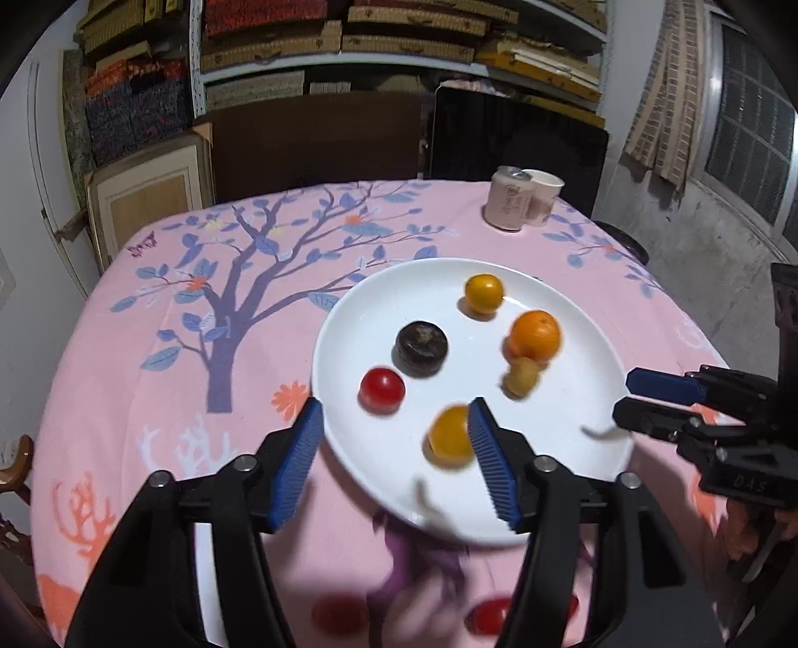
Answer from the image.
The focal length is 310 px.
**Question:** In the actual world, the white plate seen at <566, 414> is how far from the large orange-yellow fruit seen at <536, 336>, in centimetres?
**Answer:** 7.1 centimetres

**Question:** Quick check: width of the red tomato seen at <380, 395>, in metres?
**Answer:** 0.029 metres

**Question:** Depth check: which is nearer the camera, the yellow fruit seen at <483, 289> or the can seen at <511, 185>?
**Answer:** The yellow fruit

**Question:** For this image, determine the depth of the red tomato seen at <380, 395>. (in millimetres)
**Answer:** 196 millimetres

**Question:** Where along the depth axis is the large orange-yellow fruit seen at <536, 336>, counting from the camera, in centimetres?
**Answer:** 22.5 centimetres

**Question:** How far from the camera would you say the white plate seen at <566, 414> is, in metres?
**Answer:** 0.214 metres

